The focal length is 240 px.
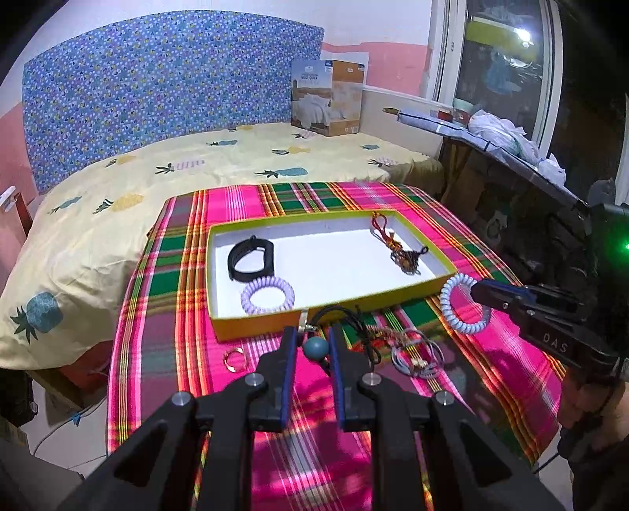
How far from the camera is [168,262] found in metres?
0.267

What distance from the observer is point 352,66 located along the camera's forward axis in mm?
1071

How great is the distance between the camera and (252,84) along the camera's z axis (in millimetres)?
1146

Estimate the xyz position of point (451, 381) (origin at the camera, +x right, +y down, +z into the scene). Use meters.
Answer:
(0.133, 0.106, 0.185)

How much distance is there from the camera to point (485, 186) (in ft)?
3.452

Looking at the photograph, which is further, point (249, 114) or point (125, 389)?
point (249, 114)

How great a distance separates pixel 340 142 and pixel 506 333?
1.287 metres

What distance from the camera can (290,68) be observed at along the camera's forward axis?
1203mm

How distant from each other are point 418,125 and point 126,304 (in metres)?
0.802

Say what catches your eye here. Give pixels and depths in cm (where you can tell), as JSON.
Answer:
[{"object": "yellow tray", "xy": [252, 328], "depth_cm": 19.8}, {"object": "pale-blue spiral band", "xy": [450, 313]}, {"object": "teal bead", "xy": [315, 349], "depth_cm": 11.1}, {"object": "black cord", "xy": [342, 315]}]

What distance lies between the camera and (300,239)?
0.327m

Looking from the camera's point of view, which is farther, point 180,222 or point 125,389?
point 180,222

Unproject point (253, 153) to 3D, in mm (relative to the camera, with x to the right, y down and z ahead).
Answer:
(-240, -482, 901)

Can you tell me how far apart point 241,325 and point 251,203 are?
0.869 feet

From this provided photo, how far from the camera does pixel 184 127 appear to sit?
1062 millimetres

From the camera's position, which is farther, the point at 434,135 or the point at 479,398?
the point at 434,135

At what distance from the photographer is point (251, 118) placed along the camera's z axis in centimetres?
130.7

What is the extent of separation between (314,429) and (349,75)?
1631 mm
